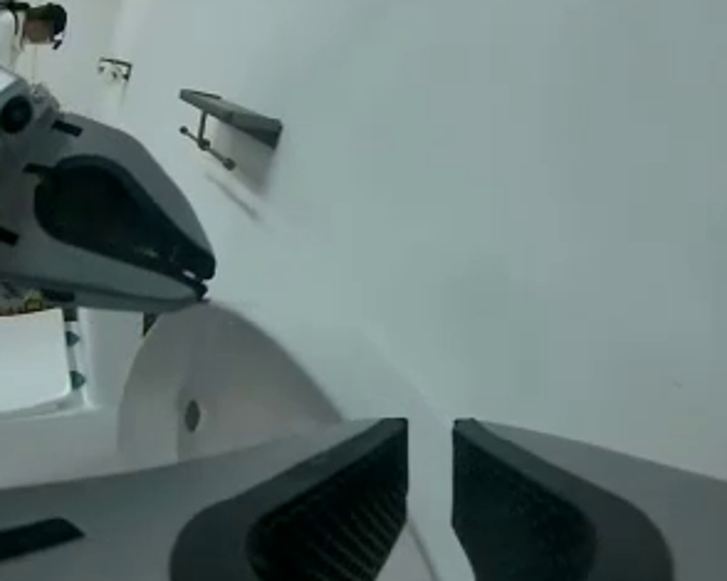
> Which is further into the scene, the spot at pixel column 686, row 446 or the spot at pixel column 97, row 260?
The spot at pixel column 686, row 446
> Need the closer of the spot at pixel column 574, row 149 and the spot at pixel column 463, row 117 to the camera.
The spot at pixel column 574, row 149
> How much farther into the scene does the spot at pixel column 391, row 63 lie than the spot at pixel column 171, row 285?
25 cm
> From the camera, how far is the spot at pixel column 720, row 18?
17 cm
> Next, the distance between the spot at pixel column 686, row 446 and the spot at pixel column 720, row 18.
36 cm
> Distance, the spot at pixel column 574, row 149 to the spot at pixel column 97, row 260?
35 cm
